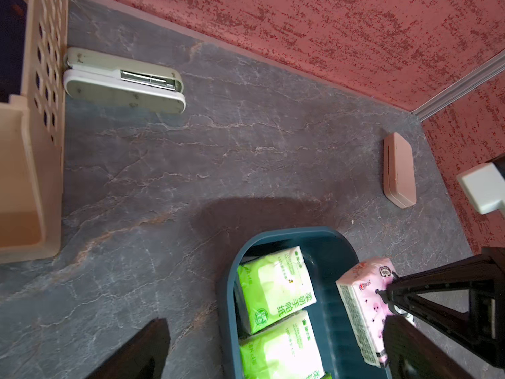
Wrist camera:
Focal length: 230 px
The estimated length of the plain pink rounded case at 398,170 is 0.165 metres.
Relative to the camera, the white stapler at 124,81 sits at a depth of 0.227 metres.
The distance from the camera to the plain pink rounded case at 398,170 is 0.471 metres.
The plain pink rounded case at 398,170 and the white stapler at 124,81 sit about 0.475 metres from each other.
